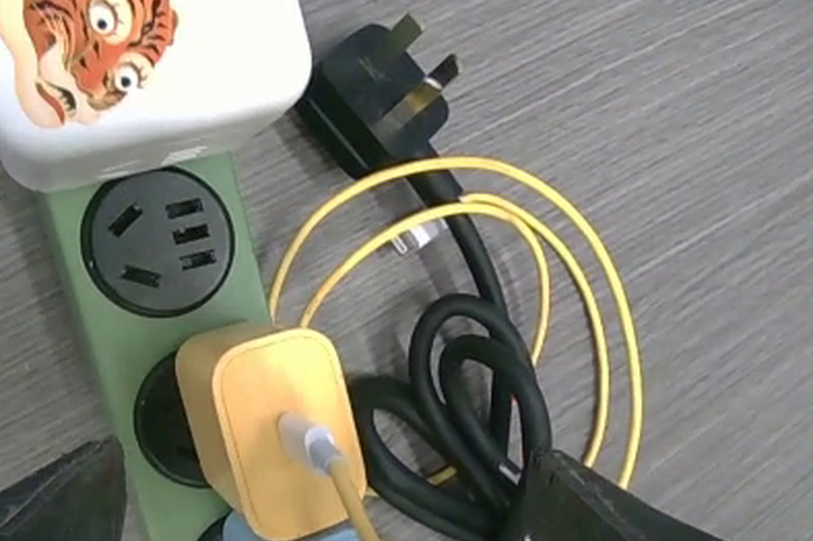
<question>To centre the socket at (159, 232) in a zoomed-in view, which direction should the image itself be dragged, right or left?</question>
<answer>right</answer>
<question>When painting this scene from back to front, would the socket be painted after the white adapter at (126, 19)?</question>
<answer>no</answer>
<question>Assuming grippers parked at each side edge of the image and the closer one picks things up, will the right gripper pick up the socket?</question>
<answer>no</answer>
<question>If this image loads line by line from the top down, which of the socket or the white adapter appears on screen first?</question>
<answer>the white adapter</answer>
<question>To touch the socket, would the camera have to travel farther than the white adapter is from it?</question>
<answer>yes</answer>
